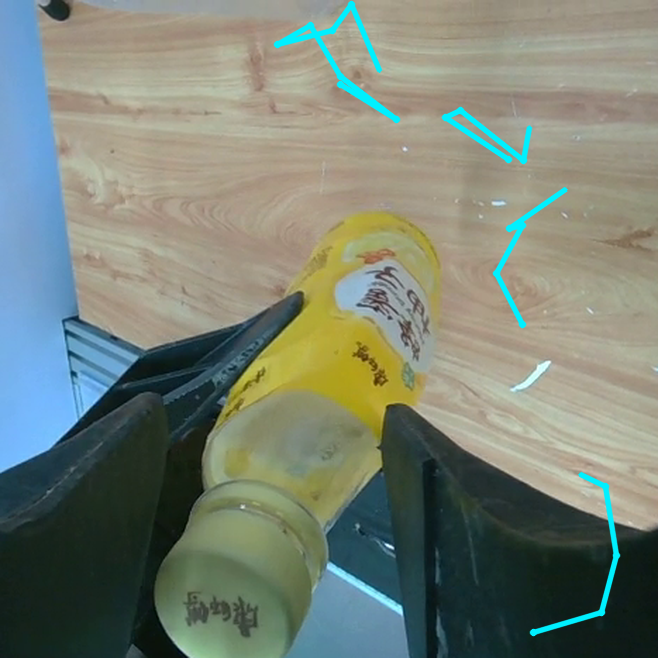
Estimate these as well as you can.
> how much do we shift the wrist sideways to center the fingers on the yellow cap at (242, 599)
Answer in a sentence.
The arm's lateral step to align the jaws with the yellow cap at (242, 599) is 0.4 cm left.
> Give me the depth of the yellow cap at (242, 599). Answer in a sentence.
In camera coordinates, the yellow cap at (242, 599) has a depth of 11.3 cm.
